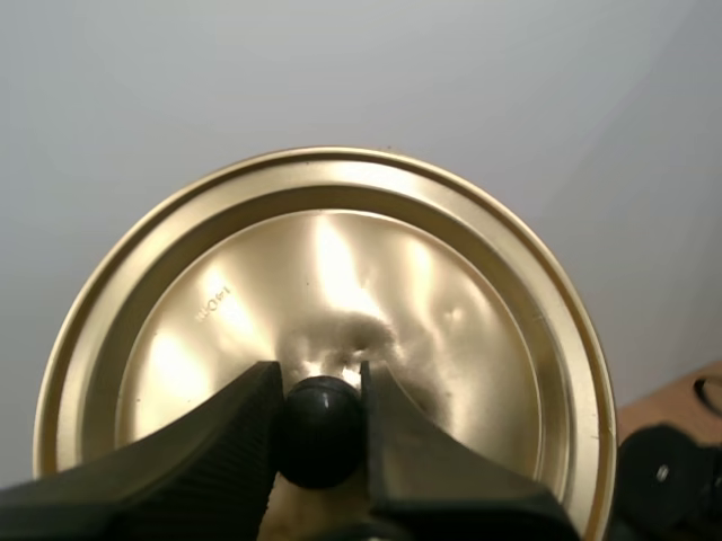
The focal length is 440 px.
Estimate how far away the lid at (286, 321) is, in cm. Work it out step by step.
Actual span ≈ 16.4 cm
Opposite edges: (78, 298), (603, 358)
Span in pixels = √((603 − 78)² + (358 − 298)²) = 528 px
Depth = focal length × actual span / span in pixels = 440 × 16.4 / 528 = 13.7 cm
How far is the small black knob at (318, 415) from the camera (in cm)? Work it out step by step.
Actual span ≈ 2.9 cm
Opposite edges: (318, 377), (318, 488)
Span in pixels = 488 − 377 = 111 px
Depth = focal length × actual span / span in pixels = 440 × 2.9 / 111 = 11.5 cm
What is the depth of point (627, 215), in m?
0.54
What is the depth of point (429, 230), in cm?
15.0
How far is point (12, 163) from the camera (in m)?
0.34
